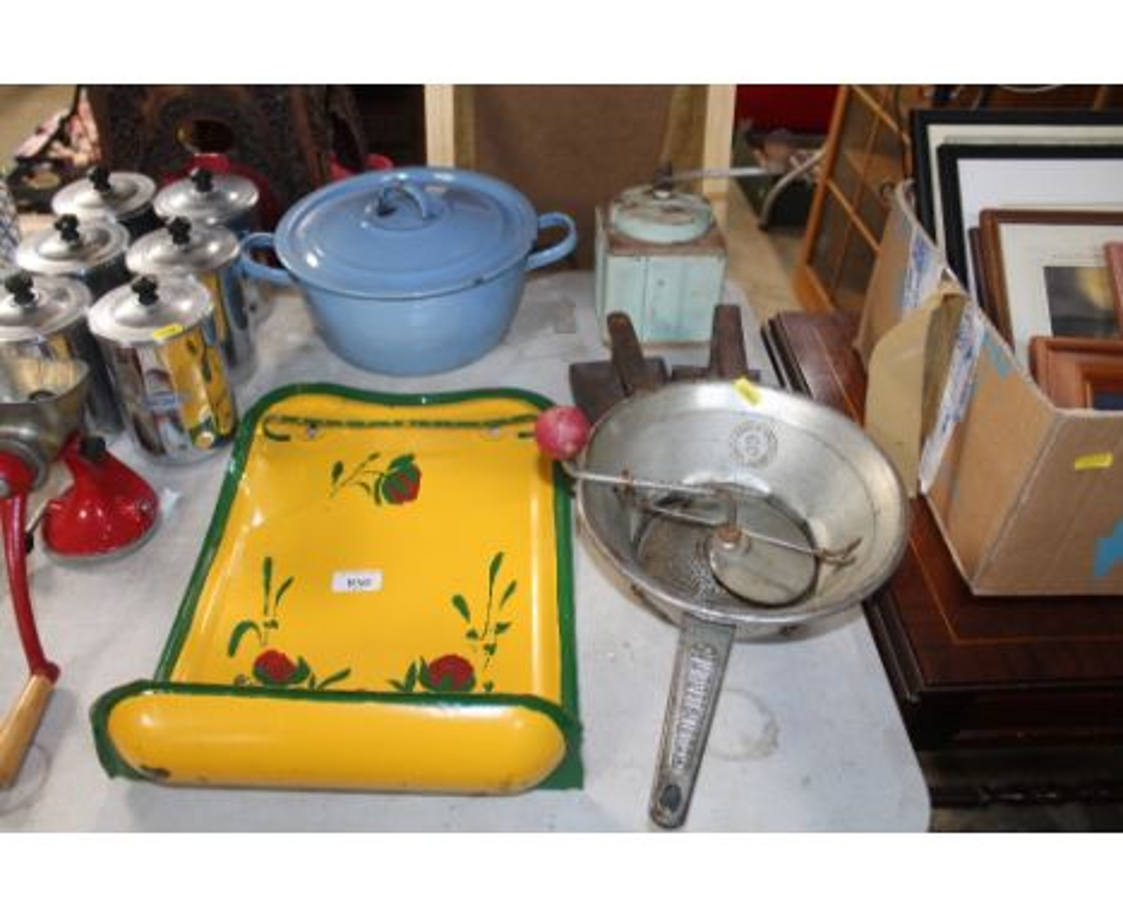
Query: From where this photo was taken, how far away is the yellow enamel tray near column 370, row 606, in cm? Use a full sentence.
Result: The range from the camera to the yellow enamel tray near column 370, row 606 is 109.9cm.
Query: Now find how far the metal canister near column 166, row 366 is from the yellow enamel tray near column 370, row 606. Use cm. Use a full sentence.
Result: Measured point to point, the yellow enamel tray near column 370, row 606 and the metal canister near column 166, row 366 are 28.1cm apart.
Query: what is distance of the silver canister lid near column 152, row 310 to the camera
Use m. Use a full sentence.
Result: The z-distance from the camera to the silver canister lid near column 152, row 310 is 1.129m.
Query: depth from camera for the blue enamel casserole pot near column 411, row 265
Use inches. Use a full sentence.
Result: From the lens, the blue enamel casserole pot near column 411, row 265 is about 48.4in away.
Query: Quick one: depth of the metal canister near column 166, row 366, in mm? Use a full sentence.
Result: From the lens, the metal canister near column 166, row 366 is about 1138mm away.
